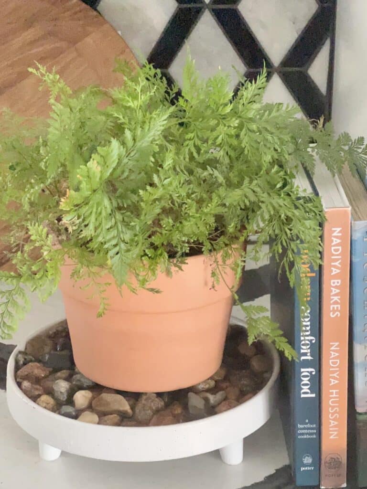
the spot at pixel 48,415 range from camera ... 805 mm.
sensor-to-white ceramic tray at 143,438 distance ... 788 mm.
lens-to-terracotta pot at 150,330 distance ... 784 mm.
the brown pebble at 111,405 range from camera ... 820 mm.
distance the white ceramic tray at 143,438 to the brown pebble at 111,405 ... 51 mm.
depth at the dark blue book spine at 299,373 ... 814 mm.
